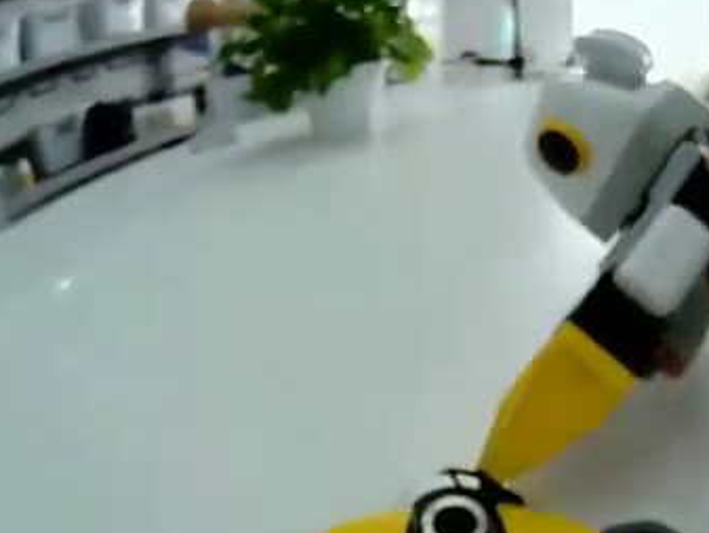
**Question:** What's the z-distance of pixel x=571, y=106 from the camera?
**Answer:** Estimated at 16.3 cm.

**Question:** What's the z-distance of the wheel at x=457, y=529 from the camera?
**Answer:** Estimated at 10.8 cm.

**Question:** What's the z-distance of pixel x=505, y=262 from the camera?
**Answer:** Estimated at 28.6 cm.

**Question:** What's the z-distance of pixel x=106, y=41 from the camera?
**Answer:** Estimated at 165.6 cm.

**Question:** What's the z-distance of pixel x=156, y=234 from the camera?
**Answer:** Estimated at 45.8 cm.

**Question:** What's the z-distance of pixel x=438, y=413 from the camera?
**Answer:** Estimated at 17.7 cm.

